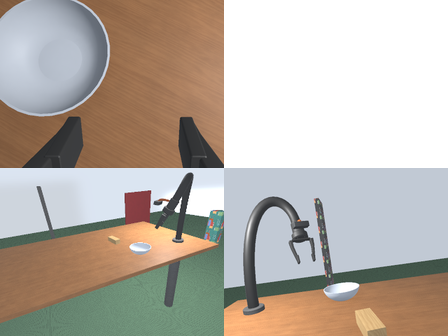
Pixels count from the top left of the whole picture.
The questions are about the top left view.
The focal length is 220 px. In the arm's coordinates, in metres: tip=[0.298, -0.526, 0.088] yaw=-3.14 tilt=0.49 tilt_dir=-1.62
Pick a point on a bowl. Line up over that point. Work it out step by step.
Bowl: pixel (47, 55)
Where the gripper would land: (135, 116)
Gap right in the picture ≈ -0.133 m
Gap up in the picture ≈ 0.087 m
Picture right, in the arm's axes = (cos(yaw), sin(yaw)) = (cos(-3.14), sin(-3.14)) = (-1.000, -0.002)
Picture up, in the arm's axes = (-sin(yaw), cos(yaw)) = (0.002, -1.000)
Move = gap right · picture right + gap up · picture up = -0.133 · (-1.000, -0.002) + 0.087 · (0.002, -1.000) = (0.133, -0.087) m
Target = tip + move = (0.298, -0.526) + (0.133, -0.087) = (0.431, -0.613) m
Length of the move = √(0.133² + (-0.087)²) = 0.159 m
Lined up already (within 0.02 m)? 0.159 ≥ 0.02, so no
